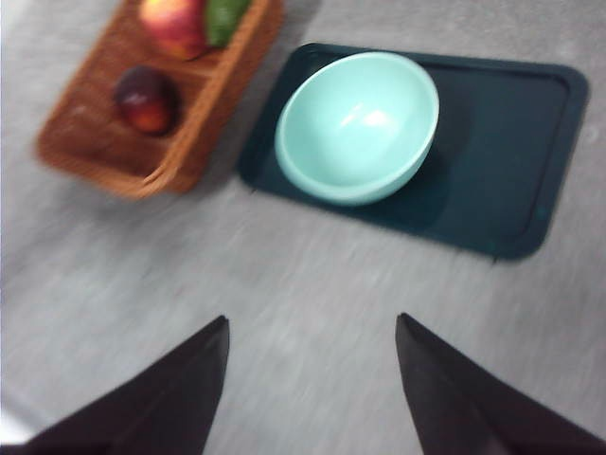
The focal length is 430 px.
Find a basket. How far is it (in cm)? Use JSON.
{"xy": [85, 139], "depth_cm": 46.9}
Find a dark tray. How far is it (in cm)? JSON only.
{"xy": [483, 193], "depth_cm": 32.2}
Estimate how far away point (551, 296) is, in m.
0.284
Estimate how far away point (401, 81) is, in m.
0.335
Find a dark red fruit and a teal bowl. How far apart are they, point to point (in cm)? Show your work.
Dark red fruit: pixel (146, 97), depth ~ 41.0 cm
Teal bowl: pixel (356, 128), depth ~ 37.5 cm
Difference in the image plane ~ 20.1 cm
Depth difference = 41.0 - 37.5 = 3.5 cm
Straight-line distance = sqrt(difference in the image plane**2 + depth difference**2) = sqrt(20.1**2 + 3.5**2) = 20.4 cm
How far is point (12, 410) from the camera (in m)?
0.401
